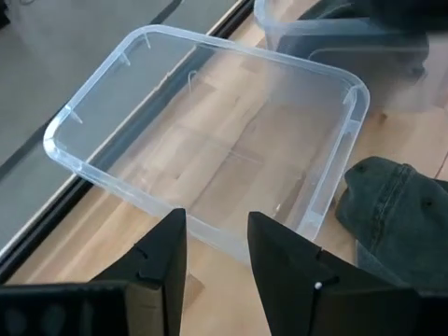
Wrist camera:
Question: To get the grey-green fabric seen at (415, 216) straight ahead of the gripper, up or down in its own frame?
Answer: Down.

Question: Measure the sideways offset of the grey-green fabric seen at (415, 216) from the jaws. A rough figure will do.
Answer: 7 inches right.

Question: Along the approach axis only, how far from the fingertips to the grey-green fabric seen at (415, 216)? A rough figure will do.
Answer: About 6 inches.

